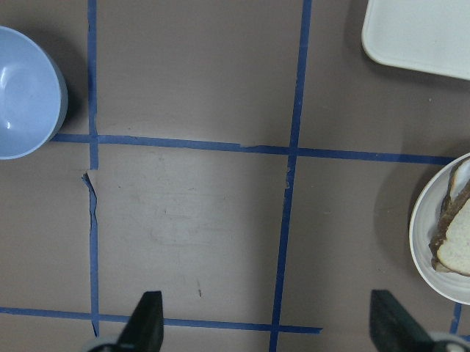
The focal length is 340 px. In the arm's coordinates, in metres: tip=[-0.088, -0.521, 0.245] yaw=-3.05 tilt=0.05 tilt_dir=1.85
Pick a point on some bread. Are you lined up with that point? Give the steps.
Bread: at (449, 246)
Spot straight below the gripper: (246, 188)
Error right in the image ~ 0.235 m
Error up in the image ~ -0.066 m
Image right, in the arm's axes = (cos(yaw), sin(yaw)) = (cos(-3.05), sin(-3.05)) = (-0.996, -0.091)
Image up, in the arm's axes = (-sin(yaw), cos(yaw)) = (0.091, -0.996)
Move = error right * image right + error up * image up = 0.235 * (-0.996, -0.091) + (-0.066) * (0.091, -0.996) = (-0.240, 0.044) m
Target = tip + move = (-0.088, -0.521) + (-0.240, 0.044) = (-0.328, -0.477) m
Distance to move = sqrt((-0.240)**2 + 0.044**2) = 0.244 m
Lined up (within 0.02 m)? 0.244 >= 0.02, so no
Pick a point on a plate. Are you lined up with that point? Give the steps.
Plate: at (452, 285)
Spot straight below the gripper: (246, 188)
Error right in the image ~ 0.260 m
Error up in the image ~ -0.128 m
Image right, in the arm's axes = (cos(yaw), sin(yaw)) = (cos(-3.05), sin(-3.05)) = (-0.996, -0.091)
Image up, in the arm's axes = (-sin(yaw), cos(yaw)) = (0.091, -0.996)
Move = error right * image right + error up * image up = 0.260 * (-0.996, -0.091) + (-0.128) * (0.091, -0.996) = (-0.271, 0.104) m
Target = tip + move = (-0.088, -0.521) + (-0.271, 0.104) = (-0.359, -0.417) m
Distance to move = sqrt((-0.271)**2 + 0.104**2) = 0.290 m
Lined up (within 0.02 m)? 0.290 >= 0.02, so no
